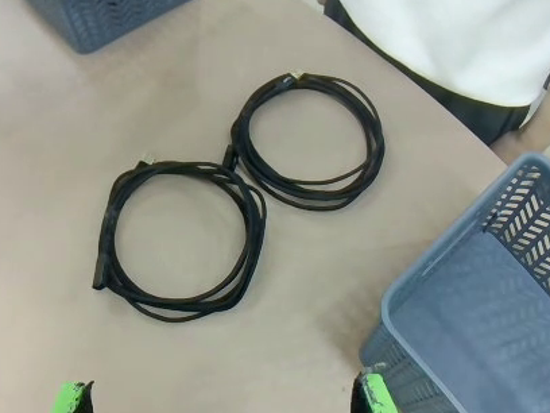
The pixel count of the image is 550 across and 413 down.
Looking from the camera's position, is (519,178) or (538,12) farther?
(538,12)

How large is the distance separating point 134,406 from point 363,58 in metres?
0.48

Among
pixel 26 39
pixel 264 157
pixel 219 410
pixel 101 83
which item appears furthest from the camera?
pixel 26 39

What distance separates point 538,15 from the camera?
0.46 meters

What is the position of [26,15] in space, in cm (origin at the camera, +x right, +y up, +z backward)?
(-36.4, 29.8, -63.0)

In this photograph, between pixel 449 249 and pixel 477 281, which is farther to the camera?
pixel 477 281

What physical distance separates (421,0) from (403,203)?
9.77 inches

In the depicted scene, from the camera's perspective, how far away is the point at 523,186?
412 millimetres

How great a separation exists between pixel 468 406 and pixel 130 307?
0.33 meters

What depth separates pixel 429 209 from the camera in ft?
1.63

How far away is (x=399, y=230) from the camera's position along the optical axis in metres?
0.48

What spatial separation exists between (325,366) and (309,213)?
0.15 metres

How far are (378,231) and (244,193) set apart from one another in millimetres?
138

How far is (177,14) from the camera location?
0.63 metres

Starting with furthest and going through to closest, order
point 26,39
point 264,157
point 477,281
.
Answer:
1. point 26,39
2. point 264,157
3. point 477,281

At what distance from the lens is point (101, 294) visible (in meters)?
0.43

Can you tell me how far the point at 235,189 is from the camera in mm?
493

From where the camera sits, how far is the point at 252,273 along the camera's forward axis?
43.5 centimetres

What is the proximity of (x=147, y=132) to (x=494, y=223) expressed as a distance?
384 millimetres

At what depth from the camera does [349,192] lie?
48.7cm

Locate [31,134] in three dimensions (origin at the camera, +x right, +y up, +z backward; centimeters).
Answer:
(-28.4, 9.0, -52.2)

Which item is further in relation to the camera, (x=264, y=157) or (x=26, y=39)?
(x=26, y=39)

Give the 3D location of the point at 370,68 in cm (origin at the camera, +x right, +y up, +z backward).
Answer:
(12.2, 17.4, -59.2)
